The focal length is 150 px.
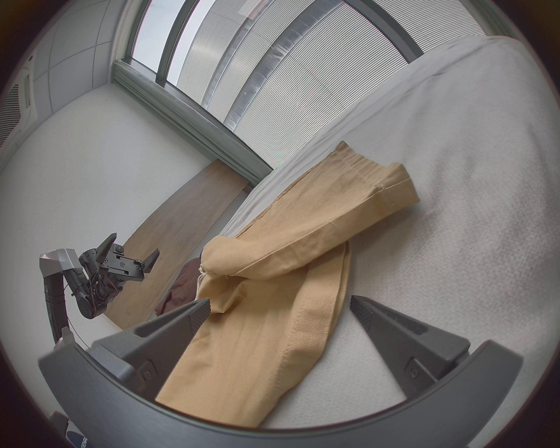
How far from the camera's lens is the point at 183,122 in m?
1.080

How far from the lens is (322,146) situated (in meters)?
0.401

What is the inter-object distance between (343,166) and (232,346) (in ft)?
0.863

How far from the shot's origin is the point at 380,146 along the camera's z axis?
15.1cm

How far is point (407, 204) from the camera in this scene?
0.071 metres

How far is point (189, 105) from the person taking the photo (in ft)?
3.457

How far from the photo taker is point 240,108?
3.445 ft

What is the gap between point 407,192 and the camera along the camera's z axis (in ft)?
0.227

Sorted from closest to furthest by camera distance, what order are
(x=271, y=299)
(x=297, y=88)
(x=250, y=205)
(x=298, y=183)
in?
(x=271, y=299)
(x=298, y=183)
(x=250, y=205)
(x=297, y=88)

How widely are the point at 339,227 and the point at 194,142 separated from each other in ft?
5.396

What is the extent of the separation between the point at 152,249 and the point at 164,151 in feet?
2.994

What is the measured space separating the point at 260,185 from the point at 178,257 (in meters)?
0.777

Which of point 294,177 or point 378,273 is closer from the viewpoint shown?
point 378,273

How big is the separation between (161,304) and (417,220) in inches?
27.23

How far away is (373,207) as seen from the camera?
78 mm

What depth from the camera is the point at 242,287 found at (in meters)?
0.175

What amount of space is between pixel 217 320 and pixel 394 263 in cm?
22.3

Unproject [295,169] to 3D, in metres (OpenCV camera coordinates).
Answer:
(0.052, -0.177, 0.468)

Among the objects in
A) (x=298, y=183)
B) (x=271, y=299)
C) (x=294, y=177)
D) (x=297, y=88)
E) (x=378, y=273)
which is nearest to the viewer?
(x=378, y=273)

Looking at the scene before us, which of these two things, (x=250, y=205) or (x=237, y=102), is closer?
(x=250, y=205)

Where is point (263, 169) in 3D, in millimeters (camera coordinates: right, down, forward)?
(-144, -486, 1294)

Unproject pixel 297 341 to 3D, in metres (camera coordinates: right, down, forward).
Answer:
(0.010, 0.065, 0.070)

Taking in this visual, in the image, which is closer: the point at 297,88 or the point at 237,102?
the point at 297,88
